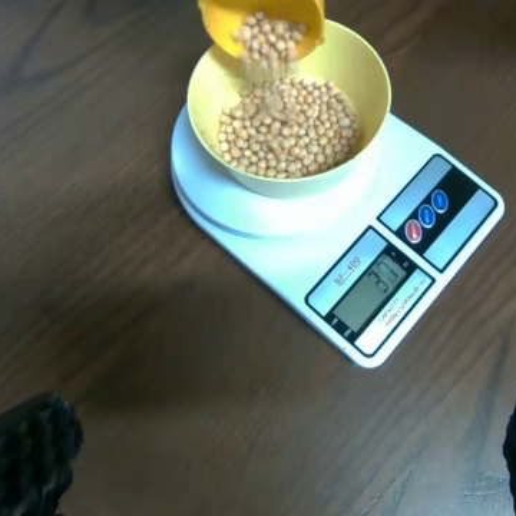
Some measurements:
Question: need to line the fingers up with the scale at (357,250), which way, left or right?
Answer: right

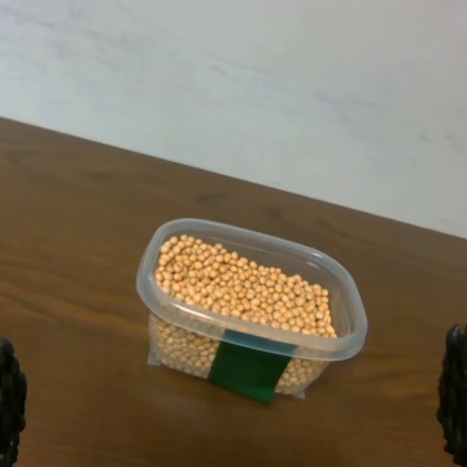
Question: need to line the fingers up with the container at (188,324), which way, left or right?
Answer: left

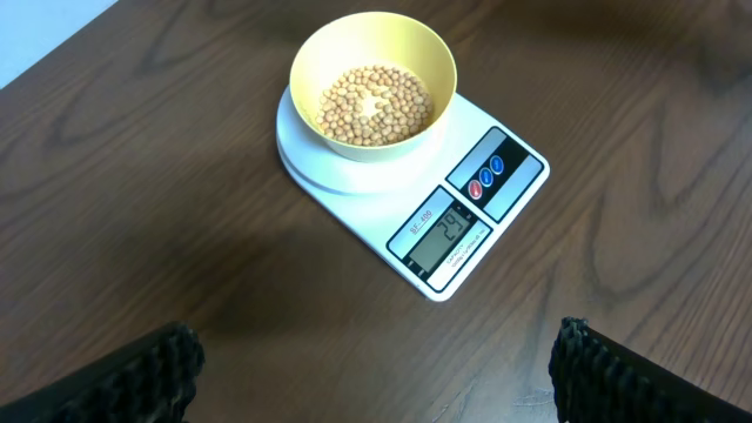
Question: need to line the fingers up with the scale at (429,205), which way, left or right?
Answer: right

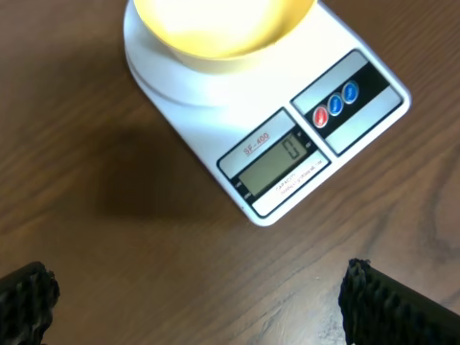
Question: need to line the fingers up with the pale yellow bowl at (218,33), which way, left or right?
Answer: right

